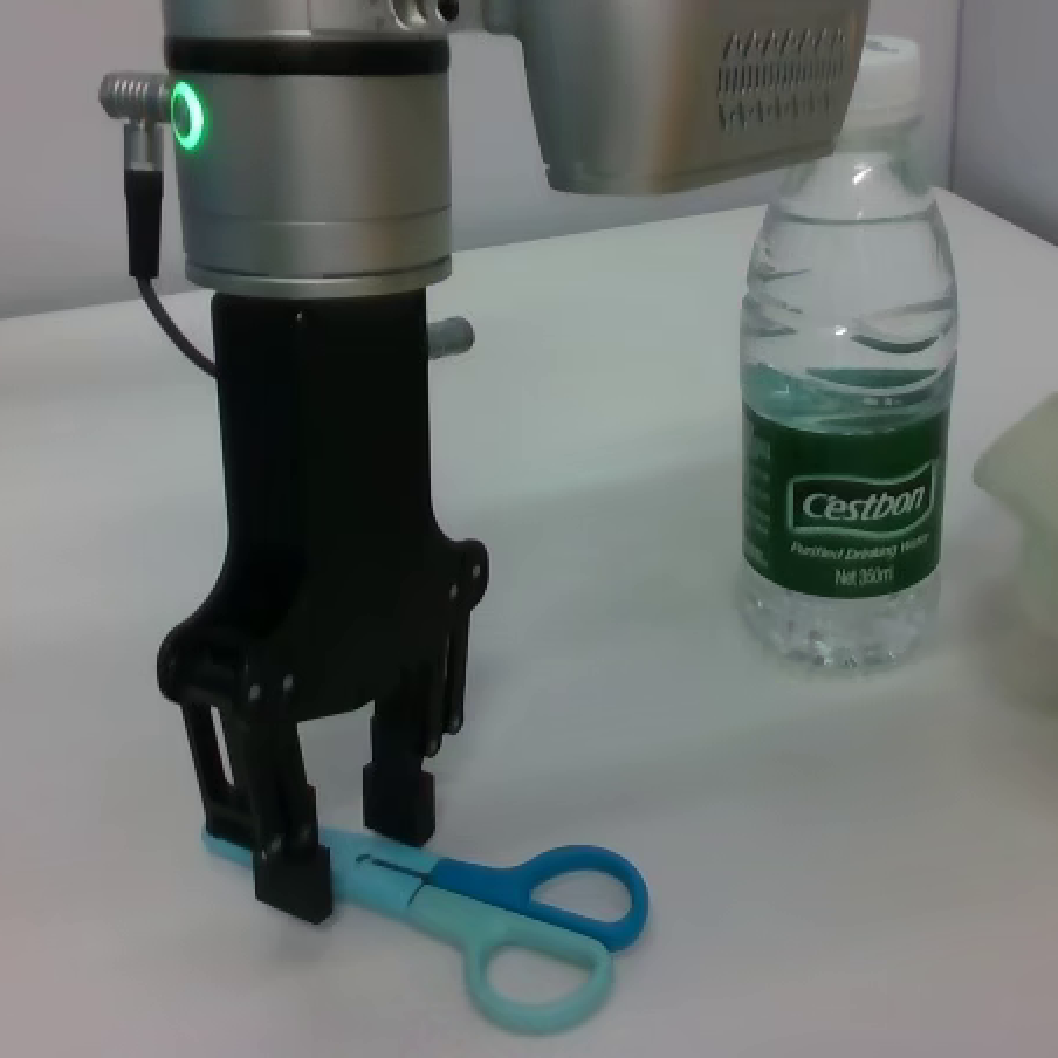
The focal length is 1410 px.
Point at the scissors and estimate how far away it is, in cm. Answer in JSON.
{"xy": [473, 907], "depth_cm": 34.5}
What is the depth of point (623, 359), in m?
0.650
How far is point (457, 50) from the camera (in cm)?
77.3
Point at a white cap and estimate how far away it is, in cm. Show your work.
Location: (885, 99)
Opposite edges: (880, 124), (890, 38)
Size in the image = sqrt((890 - 880)**2 + (124 - 38)**2) = 87 px
True size ~ 2.1 cm
Depth = focal length * true size / size in the image = 1410 * 2.1 / 87 = 34.0 cm
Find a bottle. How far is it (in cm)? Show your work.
Location: (848, 307)
Opposite edges: (743, 353), (953, 353)
Size in the image = 953 - 743 = 210 px
True size ~ 5.7 cm
Depth = focal length * true size / size in the image = 1410 * 5.7 / 210 = 38.3 cm
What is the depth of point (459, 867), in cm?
35.6
